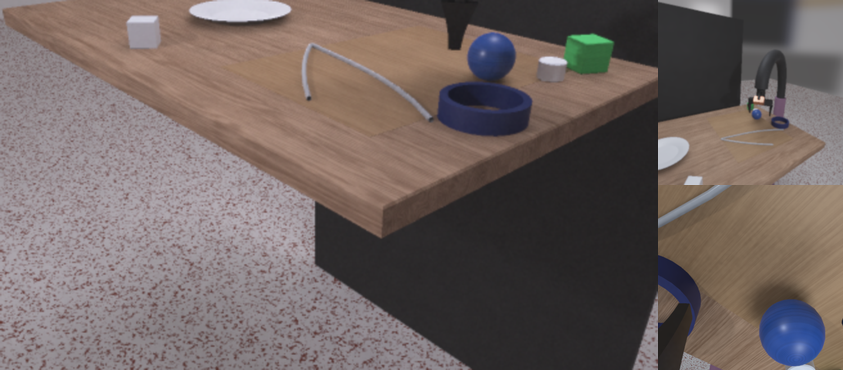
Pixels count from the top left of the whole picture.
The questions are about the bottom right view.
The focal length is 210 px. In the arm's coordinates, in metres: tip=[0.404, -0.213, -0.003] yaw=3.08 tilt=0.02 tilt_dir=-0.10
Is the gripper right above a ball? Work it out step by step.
Ball: pixel (792, 332)
Spot straight below the gripper: (765, 268)
Error right in the image ≈ 0.021 m
Error up in the image ≈ -0.026 m
Image right, in the arm's axes = (cos(yaw), sin(yaw)) = (cos(3.08), sin(3.08)) = (-0.998, 0.062)
Image up, in the arm's axes = (-sin(yaw), cos(yaw)) = (-0.062, -0.998)
Move = error right × image right + error up × image up = 0.021 × (-0.998, 0.062) + (-0.026) × (-0.062, -0.998) = (-0.019, 0.027) m
Target = tip + move = (0.404, -0.213) + (-0.019, 0.027) = (0.385, -0.186) m
Distance to move = √((-0.019)² + 0.027²) = 0.033 m
Lined up (within 0.02 m)? 0.033 ≥ 0.02, so no
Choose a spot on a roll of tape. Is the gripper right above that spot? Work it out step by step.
Roll of tape: pixel (660, 276)
Spot straight below the gripper: (765, 268)
Error right in the image ≈ -0.080 m
Error up in the image ≈ 0.005 m, ignoring height (the point only appears below the landing spot because of the viewpoint)
Image right, in the arm's axes = (cos(yaw), sin(yaw)) = (cos(3.08), sin(3.08)) = (-0.998, 0.062)
Image up, in the arm's axes = (-sin(yaw), cos(yaw)) = (-0.062, -0.998)
Move = error right × image right + error up × image up = -0.080 × (-0.998, 0.062) + 0.005 × (-0.062, -0.998) = (0.080, -0.010) m
Target = tip + move = (0.404, -0.213) + (0.080, -0.010) = (0.484, -0.223) m
Distance to move = √(0.080² + (-0.010)²) = 0.081 m
Lined up (within 0.02 m)? 0.081 ≥ 0.02, so no
